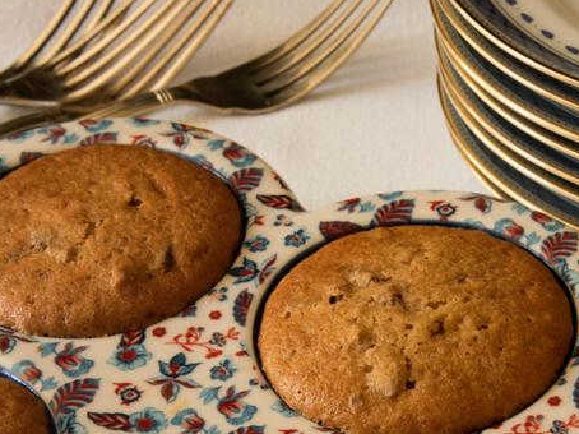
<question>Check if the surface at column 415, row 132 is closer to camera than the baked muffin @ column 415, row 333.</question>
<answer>No</answer>
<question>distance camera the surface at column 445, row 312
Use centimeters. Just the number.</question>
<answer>47.6</answer>
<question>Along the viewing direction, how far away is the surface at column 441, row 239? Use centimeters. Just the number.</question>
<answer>49.8</answer>
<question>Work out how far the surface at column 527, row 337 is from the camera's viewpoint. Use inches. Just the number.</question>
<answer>18.4</answer>
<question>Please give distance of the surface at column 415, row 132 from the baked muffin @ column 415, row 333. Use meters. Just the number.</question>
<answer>0.157</answer>
